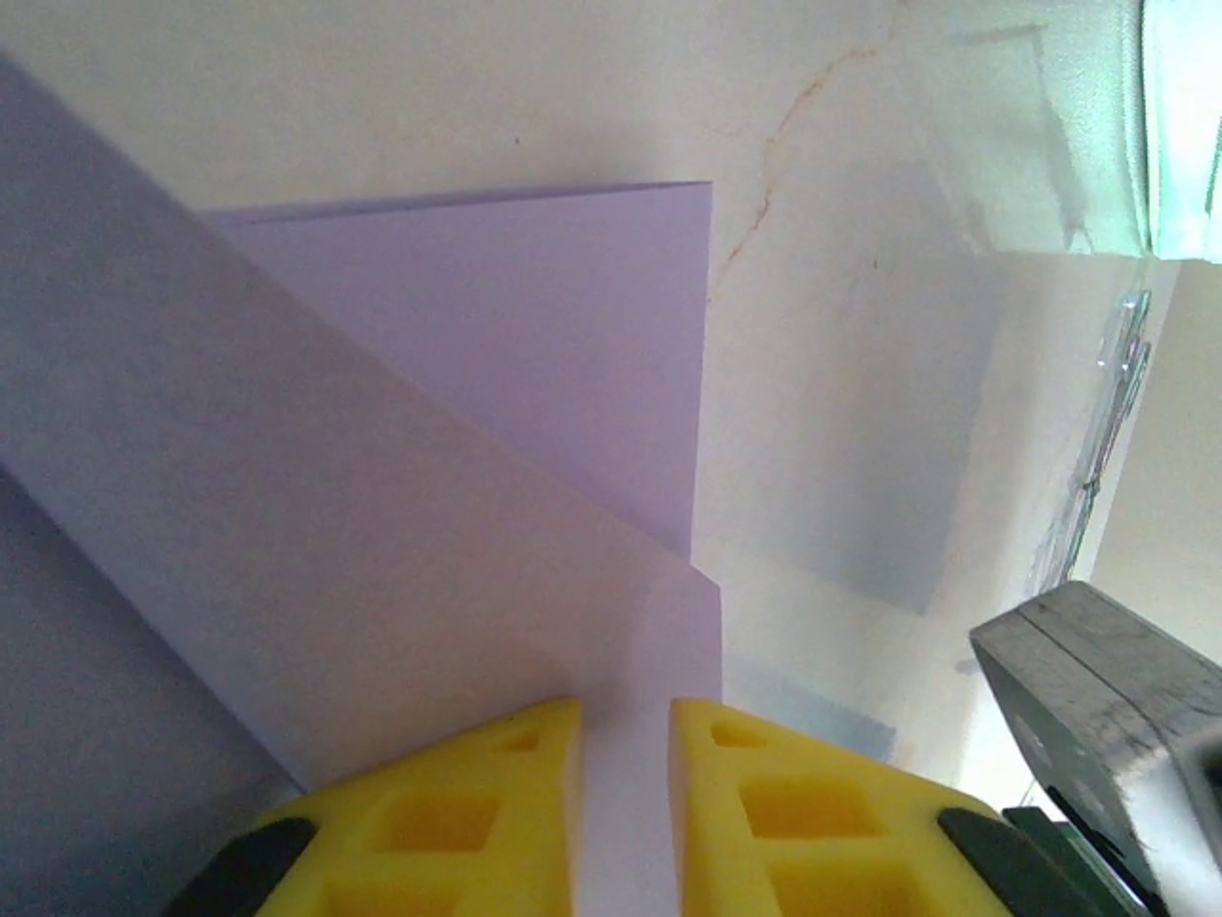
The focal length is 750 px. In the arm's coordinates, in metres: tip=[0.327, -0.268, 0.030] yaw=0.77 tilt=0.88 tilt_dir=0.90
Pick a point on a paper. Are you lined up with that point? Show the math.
Paper: pixel (382, 478)
Going straight down, the gripper lands at: (576, 710)
Offset right in the picture ≈ -0.022 m
Offset up in the picture ≈ 0.039 m
Picture right, in the arm's axes = (cos(yaw), sin(yaw)) = (cos(0.77), sin(0.77)) = (0.718, 0.696)
Picture up, in the arm's axes = (-sin(yaw), cos(yaw)) = (-0.696, 0.718)
Move = offset right × picture right + offset up × picture up = -0.022 × (0.718, 0.696) + 0.039 × (-0.696, 0.718) = (-0.043, 0.013) m
Goal = tip + move = (0.327, -0.268) + (-0.043, 0.013) = (0.284, -0.255) m
Distance to move = √((-0.043)² + 0.013²) = 0.045 m
Lined up (within 0.02 m)? 0.045 ≥ 0.02, so no
